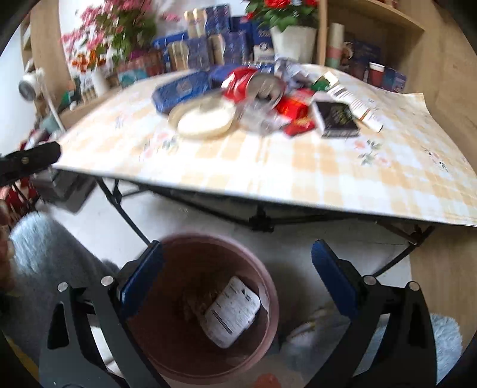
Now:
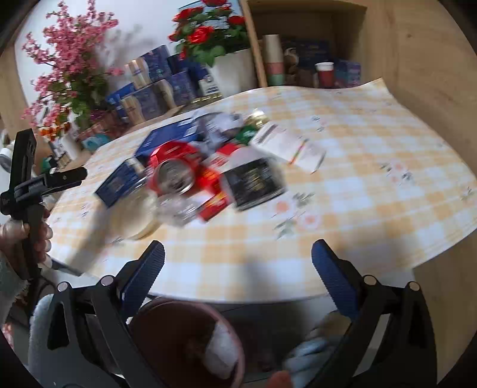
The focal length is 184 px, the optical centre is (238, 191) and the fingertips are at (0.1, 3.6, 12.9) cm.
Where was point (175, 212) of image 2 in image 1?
[261, 119]
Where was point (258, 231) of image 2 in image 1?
[343, 154]
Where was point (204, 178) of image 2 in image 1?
[287, 104]
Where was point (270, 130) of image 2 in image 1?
[342, 90]
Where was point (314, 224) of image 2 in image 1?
[387, 164]
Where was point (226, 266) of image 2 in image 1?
[320, 175]
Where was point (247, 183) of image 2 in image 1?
[334, 115]
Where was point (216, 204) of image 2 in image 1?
[303, 125]
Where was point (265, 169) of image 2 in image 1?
[348, 110]
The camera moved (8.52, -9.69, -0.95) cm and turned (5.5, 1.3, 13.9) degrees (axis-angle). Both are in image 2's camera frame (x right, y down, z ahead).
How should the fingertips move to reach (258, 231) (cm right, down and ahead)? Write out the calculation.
In image 1: (343, 154)
Lens distortion: too large to triangulate
Depth by eye ≈ 20.3 cm
Right of the camera = (x − centre x) × depth ÷ focal length = (258 − 238) × 20.3 ÷ 184 = 2.2 cm
Down from the camera = (y − centre y) × depth ÷ focal length = (231 − 191) × 20.3 ÷ 184 = 4.4 cm
Offset = (right, down, depth) − fingertips = (2.2, 4.4, 20.3) − (0.1, 3.6, 12.9) = (2.1, 0.8, 7.4) cm
Between the fingers? no
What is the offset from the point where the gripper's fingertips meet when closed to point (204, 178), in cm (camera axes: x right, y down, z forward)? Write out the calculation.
In image 1: (287, 104)
Lens distortion: too large to triangulate
Depth by eye ≈ 25.5 cm
Right of the camera ≈ -4.9 cm
Down from the camera ≈ -1.8 cm
Offset = (right, down, depth) − fingertips = (-4.9, -1.8, 25.5) − (0.1, 3.6, 12.9) = (-5.0, -5.4, 12.6) cm
Between the fingers? no
